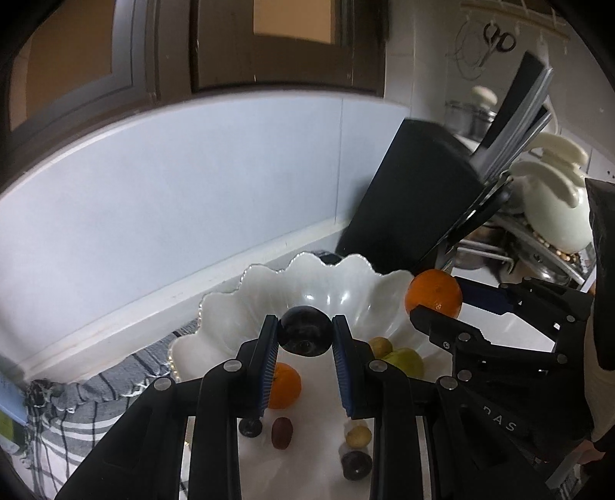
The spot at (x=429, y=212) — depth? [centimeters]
21.3 centimeters.
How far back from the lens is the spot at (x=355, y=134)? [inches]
12.0 inches.
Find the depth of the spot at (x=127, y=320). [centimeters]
22.0 centimeters.
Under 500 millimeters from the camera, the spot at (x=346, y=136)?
Yes.
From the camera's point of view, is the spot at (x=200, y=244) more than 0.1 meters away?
Yes.
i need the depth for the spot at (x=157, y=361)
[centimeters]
22.4 centimeters.
